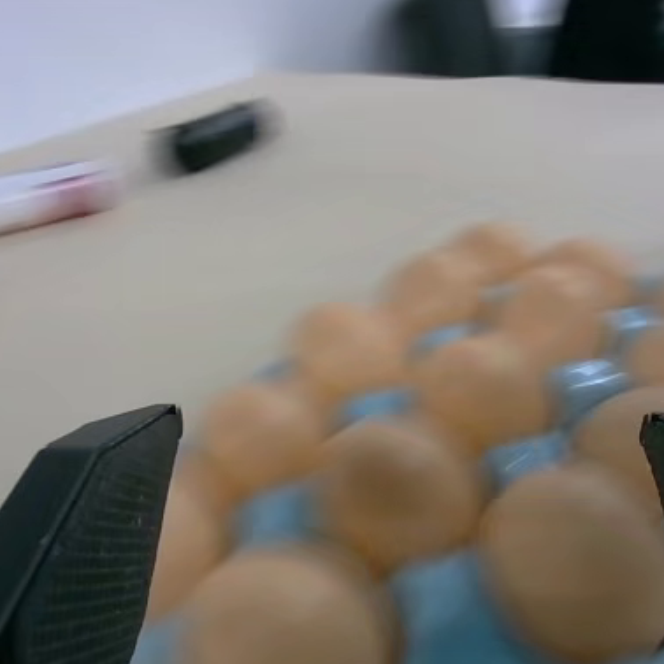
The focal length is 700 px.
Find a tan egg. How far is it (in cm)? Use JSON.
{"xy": [288, 645], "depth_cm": 12.5}
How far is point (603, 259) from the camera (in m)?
0.272
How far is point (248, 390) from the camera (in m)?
0.195
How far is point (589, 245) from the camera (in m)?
0.281
